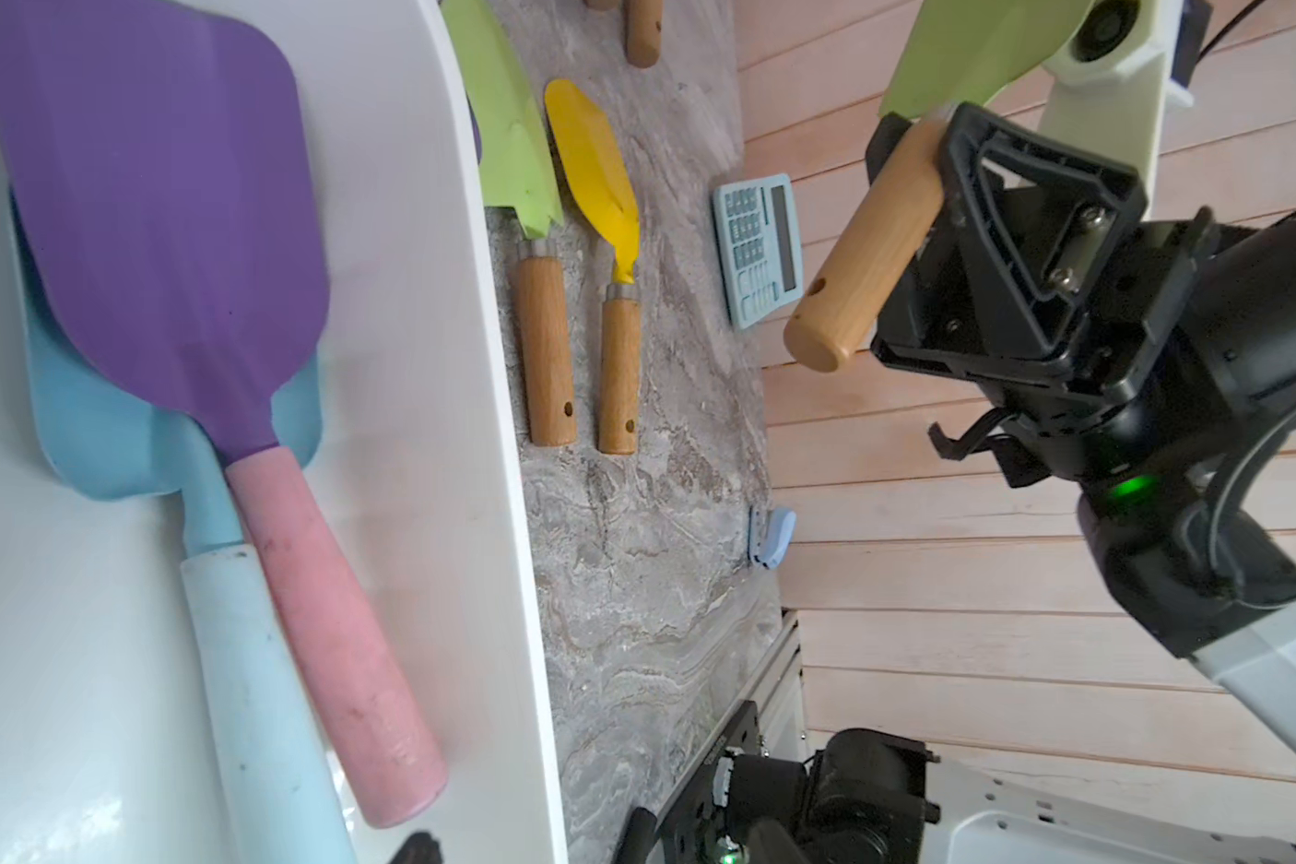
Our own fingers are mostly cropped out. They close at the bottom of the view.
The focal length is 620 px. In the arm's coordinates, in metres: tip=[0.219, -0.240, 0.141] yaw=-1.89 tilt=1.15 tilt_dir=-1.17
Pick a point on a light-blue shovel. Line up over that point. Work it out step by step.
Light-blue shovel: at (263, 751)
Where the gripper would land: (233, 775)
Gap right in the picture ≈ 0.005 m
Gap up in the picture ≈ 0.005 m
Picture right, in the arm's axes = (cos(yaw), sin(yaw)) = (cos(-1.89), sin(-1.89)) = (-0.314, -0.949)
Picture up, in the arm's axes = (-sin(yaw), cos(yaw)) = (0.949, -0.314)
Move = gap right * picture right + gap up * picture up = 0.005 * (-0.314, -0.949) + 0.005 * (0.949, -0.314) = (0.003, -0.006) m
Target = tip + move = (0.219, -0.240) + (0.003, -0.006) = (0.222, -0.246) m
Distance to move = sqrt(0.003^2 + (-0.006)^2) = 0.007 m
Lined up to begin with (within 0.02 m)? 0.007 < 0.02, so yes
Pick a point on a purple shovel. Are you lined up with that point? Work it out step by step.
Purple shovel: at (159, 224)
Where the gripper would land: (233, 775)
Gap right in the picture ≈ -0.026 m
Gap up in the picture ≈ 0.120 m
Picture right, in the arm's axes = (cos(yaw), sin(yaw)) = (cos(-1.89), sin(-1.89)) = (-0.314, -0.949)
Picture up, in the arm's axes = (-sin(yaw), cos(yaw)) = (0.949, -0.314)
Move = gap right * picture right + gap up * picture up = -0.026 * (-0.314, -0.949) + 0.120 * (0.949, -0.314) = (0.122, -0.013) m
Target = tip + move = (0.219, -0.240) + (0.122, -0.013) = (0.341, -0.253) m
Distance to move = sqrt(0.122^2 + (-0.013)^2) = 0.123 m
Lined up (within 0.02 m)? 0.123 >= 0.02, so no
